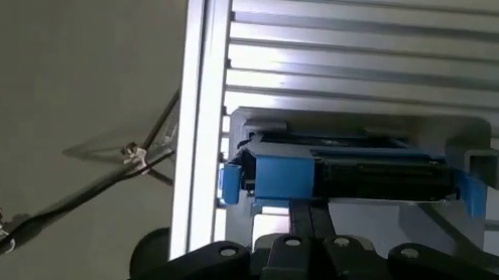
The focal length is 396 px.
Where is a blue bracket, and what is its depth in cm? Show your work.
Position in the image: (282, 176)
Opposite edges: (255, 177), (314, 179)
Apparent span = √((314 − 255)² + (179 − 177)²) = 59 px
Physical span ≈ 2.6 cm
Distance from the camera = focal length × physical span / apparent span = 396 × 2.6 / 59 = 17.5 cm
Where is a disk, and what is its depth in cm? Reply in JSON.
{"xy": [377, 176], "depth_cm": 18.0}
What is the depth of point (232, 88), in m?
0.336
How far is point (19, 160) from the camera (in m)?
1.147
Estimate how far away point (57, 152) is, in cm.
114.7
